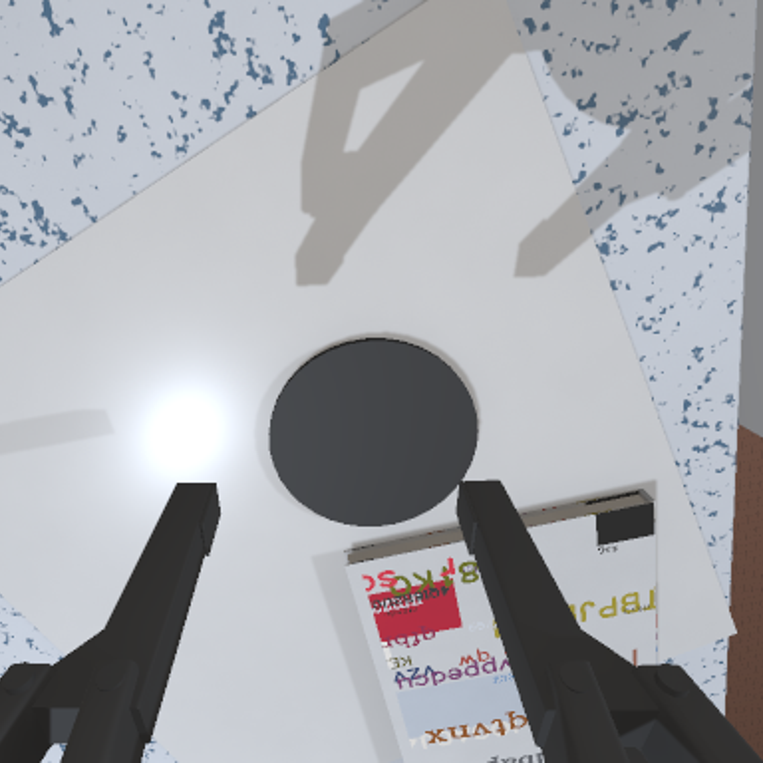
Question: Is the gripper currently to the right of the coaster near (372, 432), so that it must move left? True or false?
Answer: false

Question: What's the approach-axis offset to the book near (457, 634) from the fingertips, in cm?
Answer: Only counting the approach direction, the book near (457, 634) is forward of the fingertip plane by 5.6 centimetres.

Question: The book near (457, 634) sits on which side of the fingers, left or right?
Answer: From the hand's current position, the book near (457, 634) is to the right.

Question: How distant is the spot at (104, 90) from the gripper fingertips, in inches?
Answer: The gap from the gripper tips to the spot at (104, 90) is around 5.9 inches.

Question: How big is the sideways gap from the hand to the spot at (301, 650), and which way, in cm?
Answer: The horizontal offset in the image from the tool tip to the spot at (301, 650) is 1.6 centimetres to the left.

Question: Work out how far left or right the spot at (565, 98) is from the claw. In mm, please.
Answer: In the left-right direction, the spot at (565, 98) is displaced from the claw by 75 millimetres to the right.

